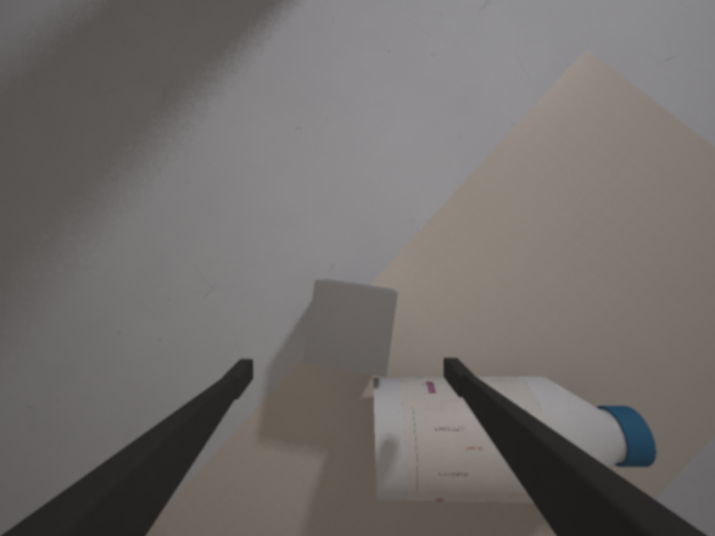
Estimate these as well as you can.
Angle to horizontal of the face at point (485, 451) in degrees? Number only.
11
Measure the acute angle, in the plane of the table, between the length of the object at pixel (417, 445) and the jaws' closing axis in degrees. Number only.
1
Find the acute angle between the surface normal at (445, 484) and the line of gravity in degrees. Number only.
20
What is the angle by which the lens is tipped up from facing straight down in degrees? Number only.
3
